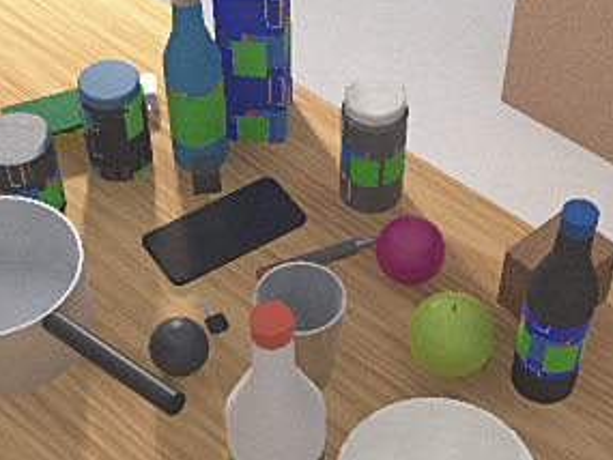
(1) How much distance separates the camera from the spot at (317,138) (feet)?
Solution: 4.7 ft
(2) What distance is the ball located at (409,250) from the camera at (feet)?
Solution: 4.1 ft
(3) Would you say the spot at (138,175) is behind the spot at (536,400), depth-wise, from the camera's view?
Solution: yes
